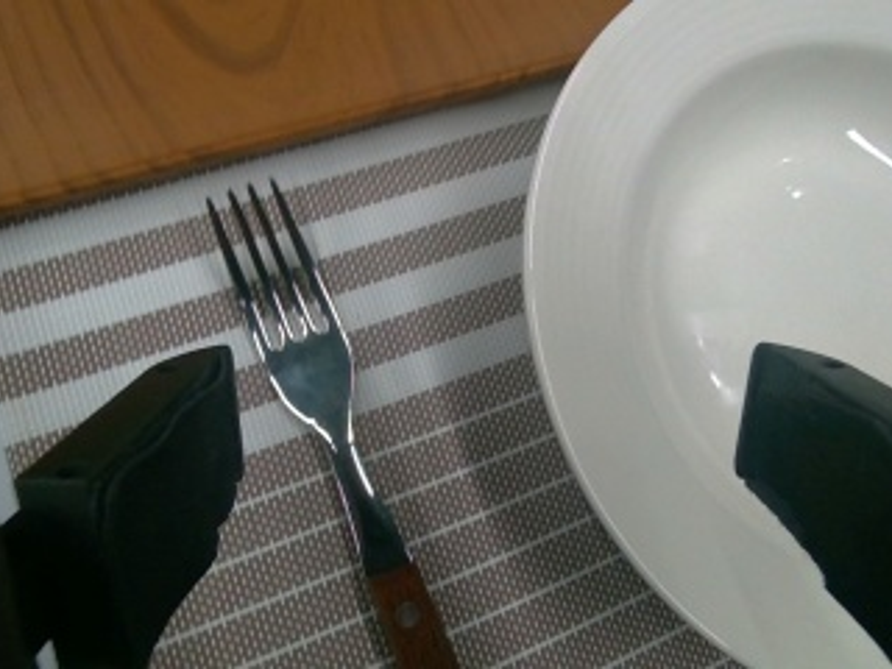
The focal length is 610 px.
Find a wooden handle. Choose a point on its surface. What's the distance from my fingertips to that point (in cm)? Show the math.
Where the fingertips would meet: at (484, 369), depth ≈ 11.2 cm
Wooden handle: at (405, 611), depth ≈ 15.5 cm
Ahead = object depth − fingertip depth = 15.5 − 11.2 = 4.3 cm
Right of the fingertips ≈ -1.7 cm
Down from the fingertips ≈ 6.5 cm
Straight-line distance = √(ahead² + right² + down²) = √(4.3² + (-1.7)² + 6.5²) = 8.0 cm
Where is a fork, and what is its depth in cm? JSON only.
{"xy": [291, 319], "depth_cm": 16.9}
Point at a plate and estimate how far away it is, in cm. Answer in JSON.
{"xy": [779, 199], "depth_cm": 18.9}
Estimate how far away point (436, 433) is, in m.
0.170
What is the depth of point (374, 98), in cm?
18.2
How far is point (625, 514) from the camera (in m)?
0.140
